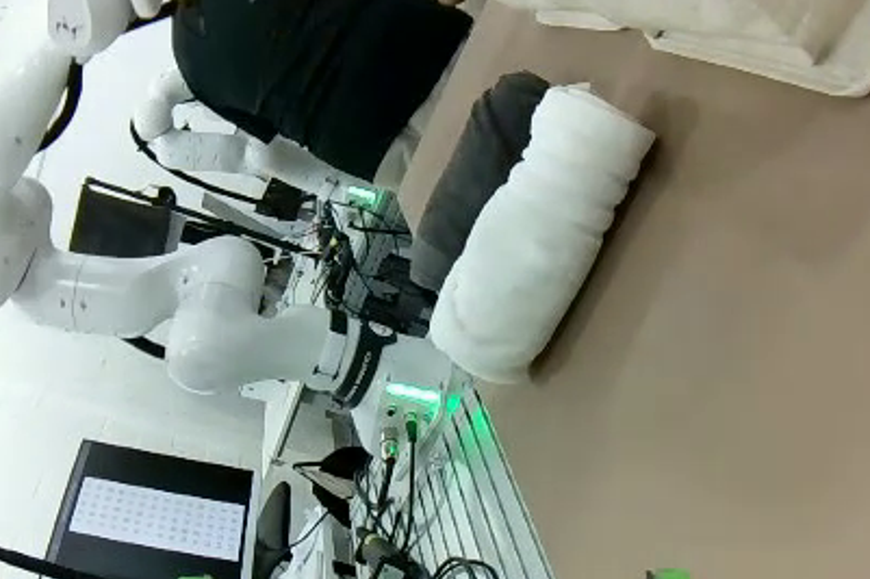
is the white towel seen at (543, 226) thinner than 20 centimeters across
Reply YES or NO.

YES

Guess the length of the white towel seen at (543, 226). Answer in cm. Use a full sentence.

The span of the white towel seen at (543, 226) along its longest direction is 21.0 centimeters.

